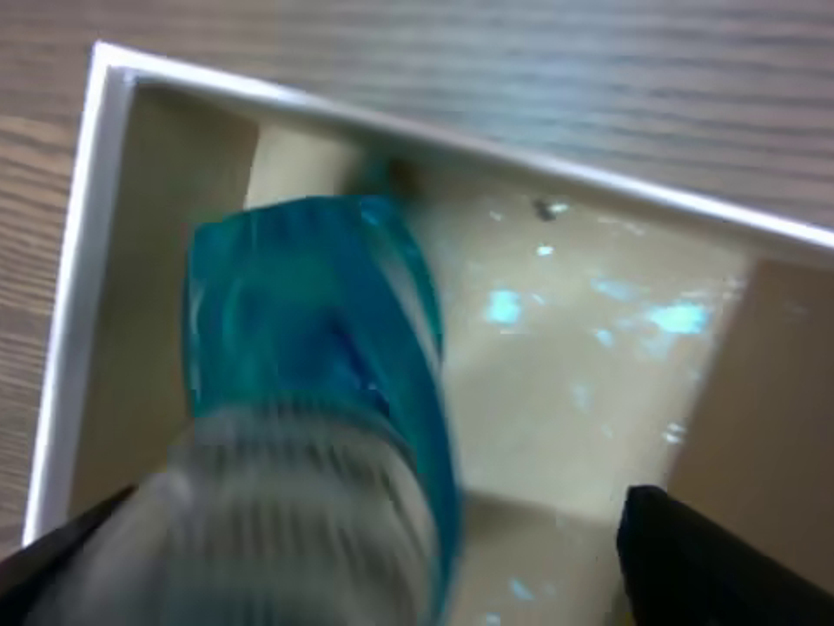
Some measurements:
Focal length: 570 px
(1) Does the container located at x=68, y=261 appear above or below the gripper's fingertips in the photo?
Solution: above
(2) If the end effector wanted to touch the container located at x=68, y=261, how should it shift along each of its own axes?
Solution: 2.5in to the left, 1.3in up, 1.3in forward
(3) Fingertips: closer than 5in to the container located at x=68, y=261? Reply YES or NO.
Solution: YES
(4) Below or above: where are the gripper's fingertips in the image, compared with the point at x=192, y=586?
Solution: above
